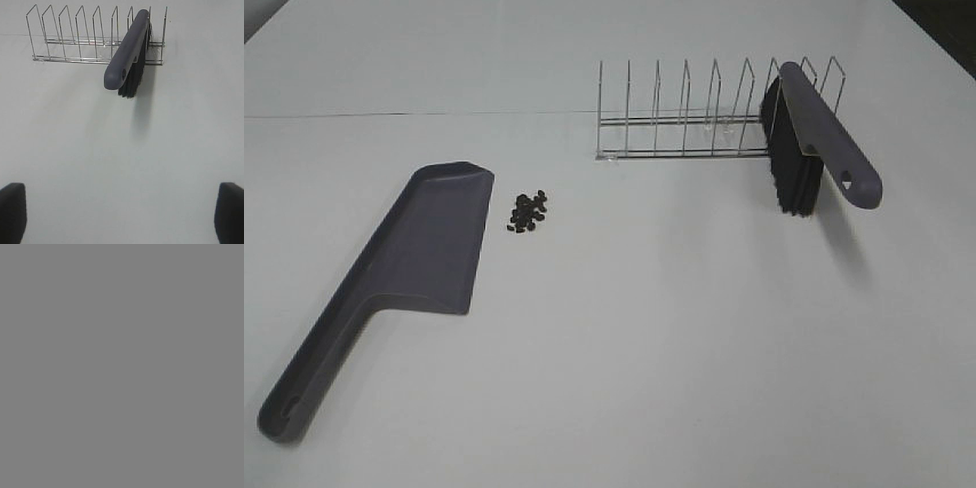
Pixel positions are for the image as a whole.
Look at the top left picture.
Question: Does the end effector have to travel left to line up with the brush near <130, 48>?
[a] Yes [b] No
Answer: b

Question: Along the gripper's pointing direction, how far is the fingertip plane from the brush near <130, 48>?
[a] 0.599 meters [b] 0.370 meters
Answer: b

